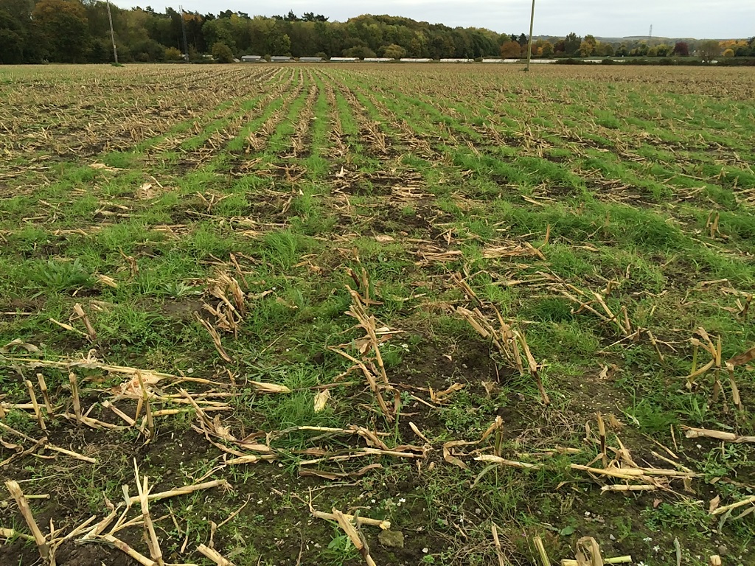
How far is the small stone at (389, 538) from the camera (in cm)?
227.1
